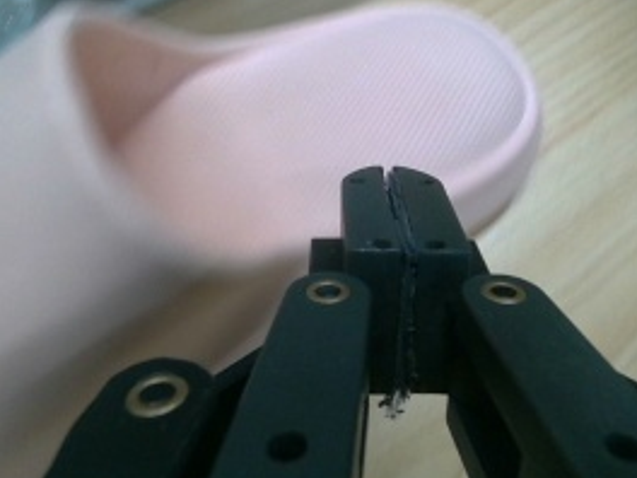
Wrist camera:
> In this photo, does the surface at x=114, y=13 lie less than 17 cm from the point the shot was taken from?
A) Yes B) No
B
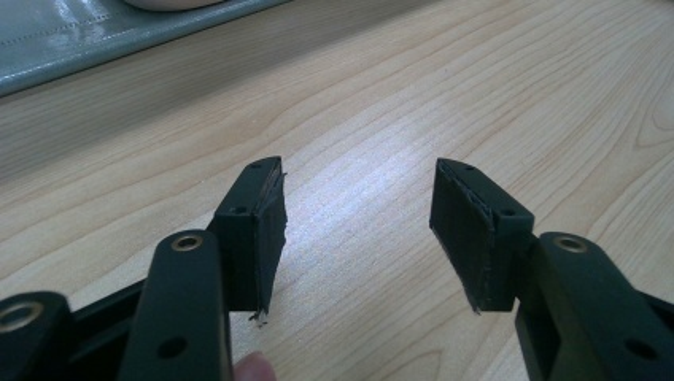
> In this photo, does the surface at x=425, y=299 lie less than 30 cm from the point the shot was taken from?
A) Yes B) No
A
